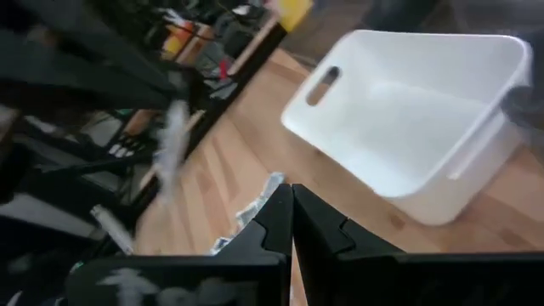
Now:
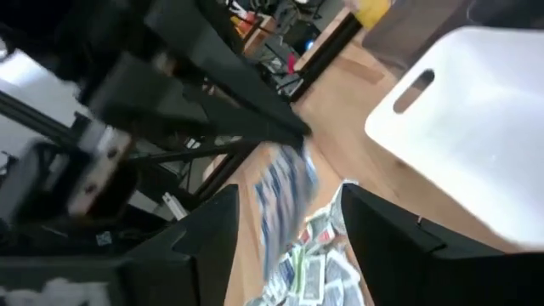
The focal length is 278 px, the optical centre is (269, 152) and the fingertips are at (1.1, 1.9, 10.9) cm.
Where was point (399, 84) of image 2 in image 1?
[309, 80]
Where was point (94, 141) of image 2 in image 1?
out of view
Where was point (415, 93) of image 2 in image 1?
[324, 87]
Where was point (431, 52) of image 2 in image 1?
[333, 52]
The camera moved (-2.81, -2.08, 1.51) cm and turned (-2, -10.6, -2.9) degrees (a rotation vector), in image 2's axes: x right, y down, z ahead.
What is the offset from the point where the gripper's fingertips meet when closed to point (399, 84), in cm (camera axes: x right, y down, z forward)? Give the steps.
Same point in image 1: (309, 80)
Lens distortion: small
With the camera's turn undone = (309, 80) rotated by (2, 10.6, 2.9) degrees = (368, 69)
Disparity in x = 368 - 399 = -31 px
Pixels from centre = 368 - 269 = 99 px
Depth = (focal length × move right - pixels from centre × move ahead) / disparity = (278 × (-2.81) - 99 × 1.51) / (-31) = (-781.18 - 149.49) / (-31) = -930.67 / (-31) = 30.0 cm
Right of the camera ≈ 14.2 cm
Down from the camera ≈ -7.4 cm
From the fingertips = (right, down, depth) - fingertips = (14.2, -7.4, 30.0) - (1.1, 1.9, 10.9) = (13.1, -9.3, 19.1) cm
Would the fingertips close on that exact spot? no
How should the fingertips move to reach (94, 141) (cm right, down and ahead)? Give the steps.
Same point in image 1: out of view, so can't triangulate
Estimated depth ≈ 12.2 cm
Right of the camera = (x - centre x) × depth / focal length = (94 - 269) × 12.2 / 278 = -7.7 cm
Down from the camera = (y - centre y) × depth / focal length = (141 - 152) × 12.2 / 278 = -0.5 cm
From the fingertips = (right, down, depth) - fingertips = (-7.7, -0.5, 12.2) - (1.1, 1.9, 10.9) = (-8.8, -2.4, 1.3) cm
Would the fingertips close on that exact spot? no
